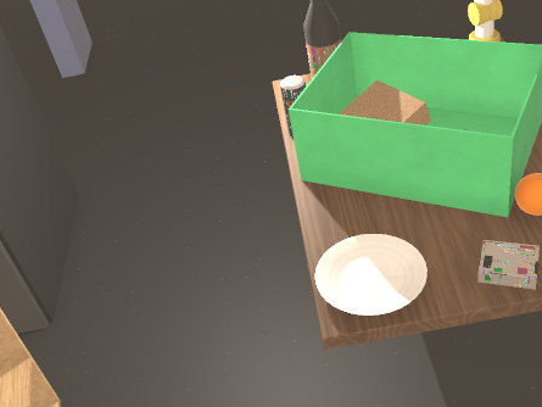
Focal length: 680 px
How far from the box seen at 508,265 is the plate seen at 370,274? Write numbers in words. twenty-two centimetres
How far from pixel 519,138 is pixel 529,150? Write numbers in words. sixteen centimetres
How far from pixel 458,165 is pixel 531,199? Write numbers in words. thirteen centimetres
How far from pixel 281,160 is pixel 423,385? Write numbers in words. one hundred thirteen centimetres
